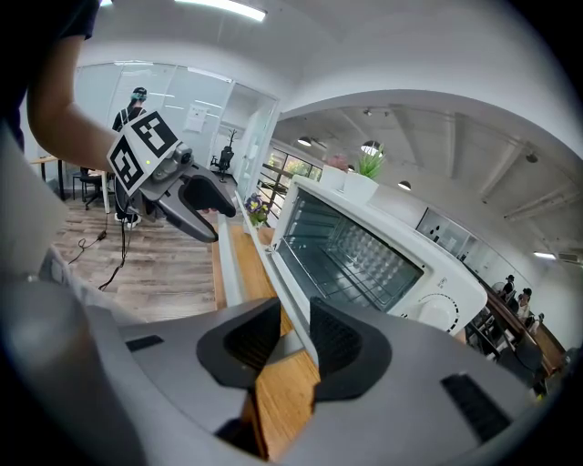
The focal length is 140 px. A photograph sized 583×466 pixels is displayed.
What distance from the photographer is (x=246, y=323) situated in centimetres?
6.6

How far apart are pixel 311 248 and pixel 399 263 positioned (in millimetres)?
298

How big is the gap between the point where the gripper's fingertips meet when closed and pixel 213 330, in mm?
64

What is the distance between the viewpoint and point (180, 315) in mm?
699

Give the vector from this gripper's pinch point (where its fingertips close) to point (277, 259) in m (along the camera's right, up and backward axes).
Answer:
(-0.049, -0.032, -0.300)

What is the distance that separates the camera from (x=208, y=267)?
116.3 cm

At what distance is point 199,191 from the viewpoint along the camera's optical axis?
205 mm

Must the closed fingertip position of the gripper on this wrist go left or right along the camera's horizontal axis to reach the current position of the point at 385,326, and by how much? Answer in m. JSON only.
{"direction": "right", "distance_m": 0.051}

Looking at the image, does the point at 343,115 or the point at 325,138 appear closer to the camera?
the point at 343,115

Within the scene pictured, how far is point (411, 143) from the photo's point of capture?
9.062 ft

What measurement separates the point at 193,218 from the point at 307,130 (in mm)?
5923

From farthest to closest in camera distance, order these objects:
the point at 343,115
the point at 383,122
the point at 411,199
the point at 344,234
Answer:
1. the point at 411,199
2. the point at 343,115
3. the point at 383,122
4. the point at 344,234

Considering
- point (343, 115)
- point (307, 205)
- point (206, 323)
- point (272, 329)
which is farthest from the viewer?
point (343, 115)

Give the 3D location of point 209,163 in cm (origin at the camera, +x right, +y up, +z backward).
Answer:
(-167.1, 131.1, -222.4)

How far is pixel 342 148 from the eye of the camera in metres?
4.864

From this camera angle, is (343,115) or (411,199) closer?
(343,115)

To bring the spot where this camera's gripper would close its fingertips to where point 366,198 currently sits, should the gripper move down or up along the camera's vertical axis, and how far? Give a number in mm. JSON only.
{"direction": "up", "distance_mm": 118}

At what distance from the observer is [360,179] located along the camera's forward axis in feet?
0.771

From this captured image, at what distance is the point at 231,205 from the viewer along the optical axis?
0.229 metres

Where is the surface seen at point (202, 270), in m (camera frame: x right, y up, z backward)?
(-0.861, -0.362, -1.101)

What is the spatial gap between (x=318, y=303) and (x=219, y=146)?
506.5 centimetres

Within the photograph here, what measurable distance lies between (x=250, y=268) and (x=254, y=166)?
3.000 m

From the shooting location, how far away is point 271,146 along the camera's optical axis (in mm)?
4765

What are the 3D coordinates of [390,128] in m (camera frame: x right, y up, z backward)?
(2.499, 2.736, -2.715)

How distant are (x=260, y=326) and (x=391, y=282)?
416mm

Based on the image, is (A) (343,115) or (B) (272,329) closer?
(B) (272,329)

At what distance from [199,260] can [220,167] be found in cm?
398.4
